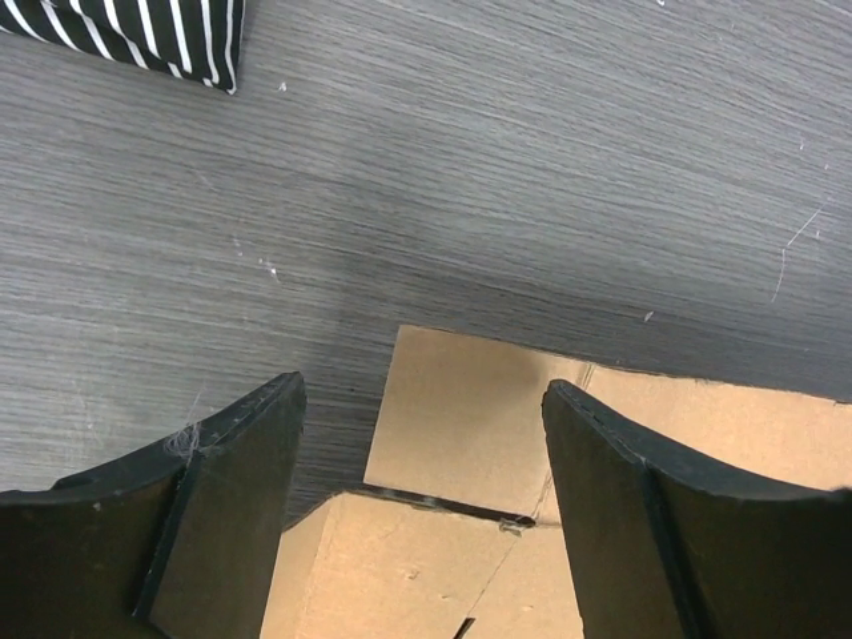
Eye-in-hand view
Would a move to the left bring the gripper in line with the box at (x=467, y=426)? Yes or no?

no

